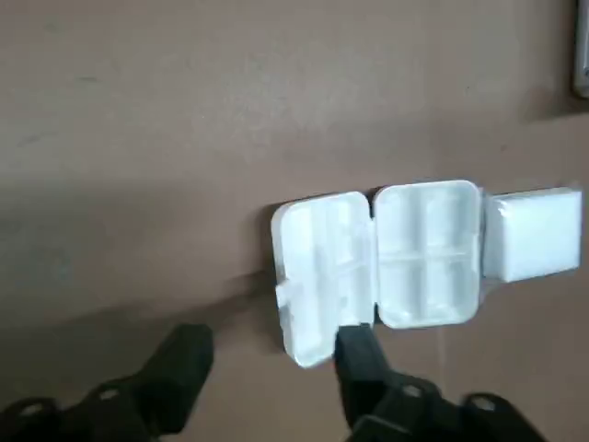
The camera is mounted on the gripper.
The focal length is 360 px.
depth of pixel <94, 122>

Around 8.1 inches.

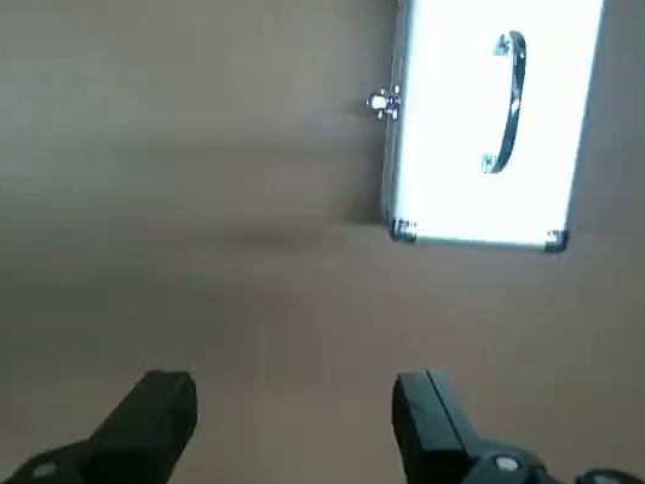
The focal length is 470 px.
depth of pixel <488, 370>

Around 23.8 inches.

